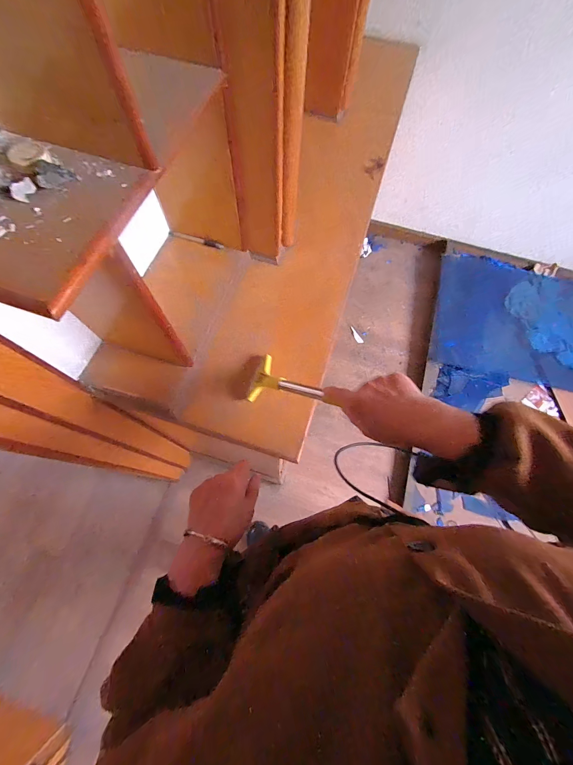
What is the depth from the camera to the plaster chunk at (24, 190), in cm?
30.5
